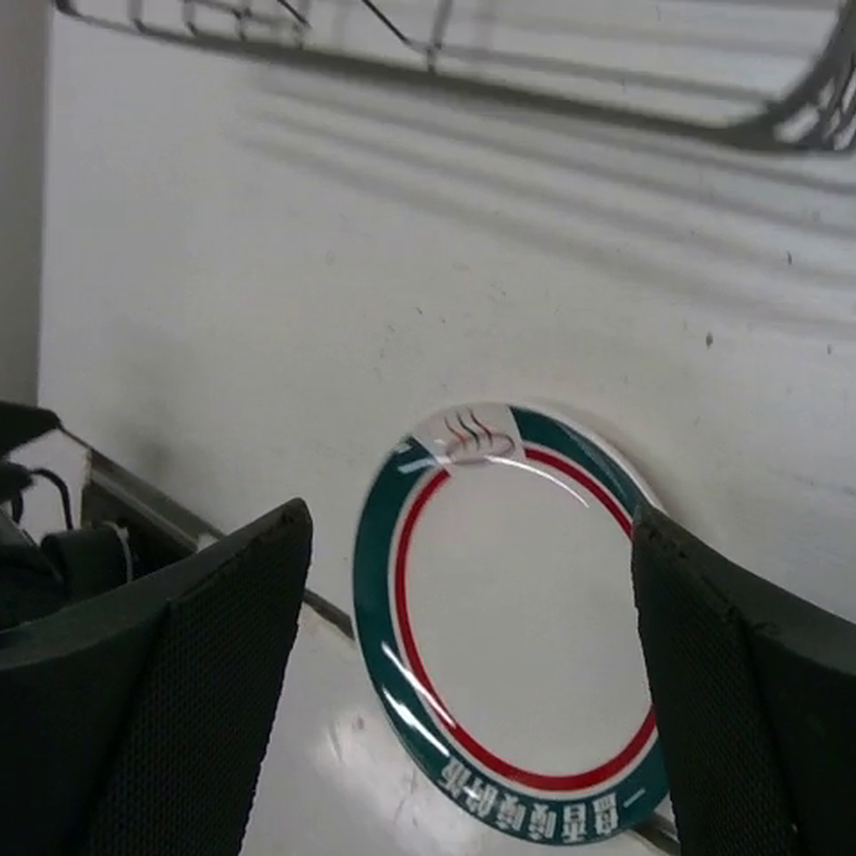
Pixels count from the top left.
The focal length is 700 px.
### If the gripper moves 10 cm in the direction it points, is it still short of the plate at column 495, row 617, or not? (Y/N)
N.

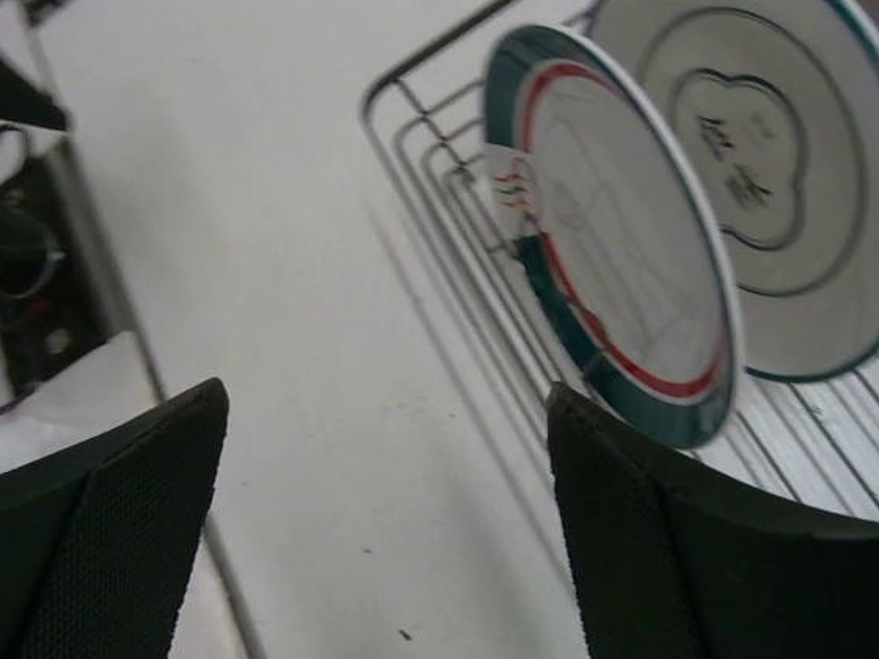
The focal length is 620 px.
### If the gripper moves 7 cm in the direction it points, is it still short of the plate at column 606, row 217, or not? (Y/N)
Y.

